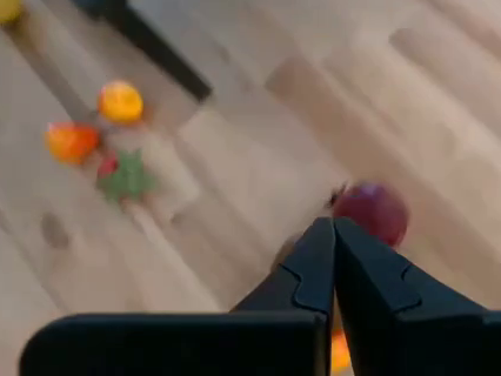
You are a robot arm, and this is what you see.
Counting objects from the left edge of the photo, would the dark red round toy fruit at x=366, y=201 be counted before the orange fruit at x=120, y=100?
no
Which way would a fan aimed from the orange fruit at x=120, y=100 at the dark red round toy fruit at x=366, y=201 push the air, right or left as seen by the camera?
right
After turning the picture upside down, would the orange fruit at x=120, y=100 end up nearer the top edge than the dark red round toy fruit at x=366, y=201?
no
